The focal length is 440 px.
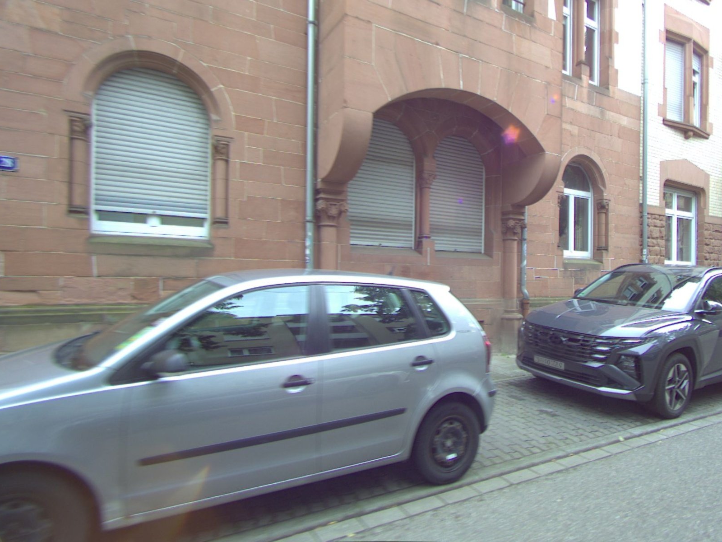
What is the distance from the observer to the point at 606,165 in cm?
957

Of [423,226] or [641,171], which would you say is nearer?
[423,226]

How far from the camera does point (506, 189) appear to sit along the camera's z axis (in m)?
7.88

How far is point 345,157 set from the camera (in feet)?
19.3

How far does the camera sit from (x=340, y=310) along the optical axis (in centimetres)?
436

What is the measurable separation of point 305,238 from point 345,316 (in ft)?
7.44

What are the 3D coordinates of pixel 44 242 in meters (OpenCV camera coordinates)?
(-3.40, -0.30, 5.00)

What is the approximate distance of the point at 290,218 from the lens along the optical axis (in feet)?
20.6

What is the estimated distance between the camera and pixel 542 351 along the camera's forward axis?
16.4ft

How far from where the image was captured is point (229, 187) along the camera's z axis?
5.86 metres

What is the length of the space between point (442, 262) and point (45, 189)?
5403 mm

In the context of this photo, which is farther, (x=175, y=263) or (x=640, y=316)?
(x=175, y=263)

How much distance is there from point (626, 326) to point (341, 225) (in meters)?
3.92

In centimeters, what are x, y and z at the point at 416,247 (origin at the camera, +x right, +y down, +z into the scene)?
(92, -37, 731)

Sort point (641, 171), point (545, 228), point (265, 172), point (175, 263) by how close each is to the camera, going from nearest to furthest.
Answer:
point (175, 263)
point (265, 172)
point (545, 228)
point (641, 171)

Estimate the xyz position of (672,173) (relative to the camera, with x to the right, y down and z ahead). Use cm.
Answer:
(789, -237, 1082)

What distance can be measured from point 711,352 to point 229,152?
21.2 feet

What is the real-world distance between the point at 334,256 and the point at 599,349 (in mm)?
3650

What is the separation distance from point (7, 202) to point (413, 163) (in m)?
5.39

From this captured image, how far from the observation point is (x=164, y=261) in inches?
219

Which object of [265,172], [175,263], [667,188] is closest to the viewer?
[175,263]

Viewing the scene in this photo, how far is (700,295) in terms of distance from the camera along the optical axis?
5.01m

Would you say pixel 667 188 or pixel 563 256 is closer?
pixel 563 256
